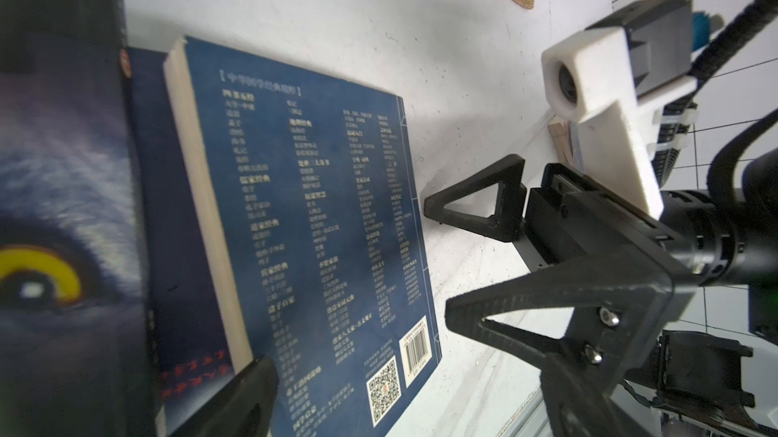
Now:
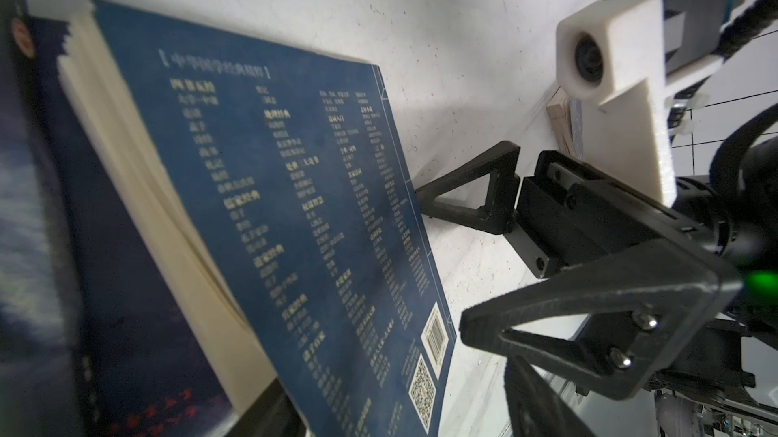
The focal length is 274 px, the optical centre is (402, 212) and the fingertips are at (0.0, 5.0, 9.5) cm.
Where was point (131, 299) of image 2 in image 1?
[183, 270]
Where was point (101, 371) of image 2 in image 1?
[158, 326]
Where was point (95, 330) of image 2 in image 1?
[156, 292]
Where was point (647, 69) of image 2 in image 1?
[617, 92]
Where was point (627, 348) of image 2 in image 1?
[596, 344]
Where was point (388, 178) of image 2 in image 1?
[396, 192]
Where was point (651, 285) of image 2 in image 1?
[608, 283]
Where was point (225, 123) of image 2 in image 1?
[256, 124]
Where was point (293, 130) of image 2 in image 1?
[311, 136]
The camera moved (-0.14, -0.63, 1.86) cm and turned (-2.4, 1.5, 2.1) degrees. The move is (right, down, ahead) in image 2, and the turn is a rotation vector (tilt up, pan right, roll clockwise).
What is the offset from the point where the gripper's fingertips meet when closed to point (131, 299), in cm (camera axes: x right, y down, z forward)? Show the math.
Match in image 1: (183, 270)
Lens distortion: small
With the camera's turn undone = (183, 270) rotated by (2.4, -1.5, -2.1) degrees = (175, 267)
Shift in x = 175 - 131 = 44 px
Pixels from centre = 175 - 402 = -227 px
Depth = (focal length * move right - pixels from centre * move ahead) / shift = (274 * (-0.14) - (-227) * 1.86) / 44 = (-38.36 - (-422.22)) / 44 = 383.86 / 44 = 8.7 cm
Right of the camera ~ -8.7 cm
Down from the camera ~ 2.6 cm
From the fingertips = (right, down, depth) - fingertips = (-8.7, 2.6, 8.7) - (0.0, 5.0, 9.5) = (-8.7, -2.4, -0.8) cm
Between the fingers? no
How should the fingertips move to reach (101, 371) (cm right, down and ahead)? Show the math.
Match in image 1: (158, 326)
Lens distortion: small
With the camera's turn undone = (158, 326) rotated by (2.4, -1.5, -2.1) degrees = (153, 324)
Shift in x = 153 - 101 = 52 px
Pixels from centre = 153 - 402 = -249 px
Depth = (focal length * move right - pixels from centre * move ahead) / shift = (274 * (-0.14) - (-249) * 1.86) / 52 = (-38.36 - (-463.14)) / 52 = 424.78 / 52 = 8.2 cm
Right of the camera ~ -9.0 cm
Down from the camera ~ 4.5 cm
From the fingertips = (right, down, depth) - fingertips = (-9.0, 4.5, 8.2) - (0.0, 5.0, 9.5) = (-9.0, -0.5, -1.3) cm
Between the fingers? no
